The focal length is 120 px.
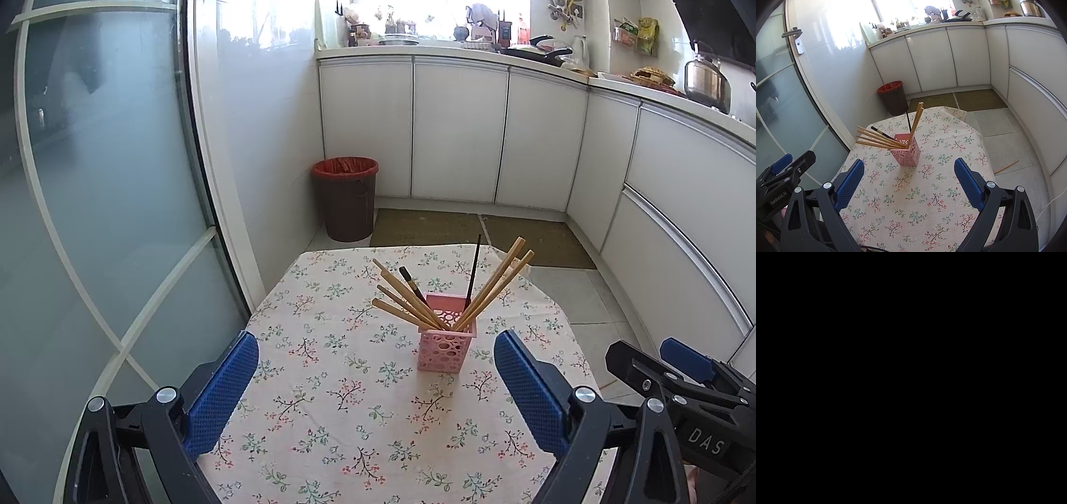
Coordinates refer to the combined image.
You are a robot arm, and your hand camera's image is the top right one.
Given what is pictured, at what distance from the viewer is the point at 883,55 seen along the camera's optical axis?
3.491ft

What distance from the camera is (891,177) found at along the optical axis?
407mm

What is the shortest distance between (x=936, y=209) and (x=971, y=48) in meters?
1.275

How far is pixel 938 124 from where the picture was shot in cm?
54.5

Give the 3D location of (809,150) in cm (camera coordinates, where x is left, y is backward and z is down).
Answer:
(42.6, -37.1, 9.3)

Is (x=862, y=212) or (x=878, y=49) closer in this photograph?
(x=862, y=212)

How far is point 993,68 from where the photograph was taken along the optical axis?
0.865m

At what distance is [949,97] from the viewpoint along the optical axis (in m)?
1.206

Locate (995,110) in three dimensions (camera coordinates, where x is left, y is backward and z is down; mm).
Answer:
(-768, -855, -162)

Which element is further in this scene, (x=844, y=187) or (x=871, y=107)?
(x=871, y=107)

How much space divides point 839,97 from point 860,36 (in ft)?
2.412

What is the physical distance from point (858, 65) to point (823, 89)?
1.514 feet

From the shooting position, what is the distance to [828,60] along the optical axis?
56.0cm

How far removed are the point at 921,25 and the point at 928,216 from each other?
1890 millimetres

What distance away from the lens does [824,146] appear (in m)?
0.462

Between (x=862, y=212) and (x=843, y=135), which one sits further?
(x=843, y=135)

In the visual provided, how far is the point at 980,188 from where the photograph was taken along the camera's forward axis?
0.067 metres
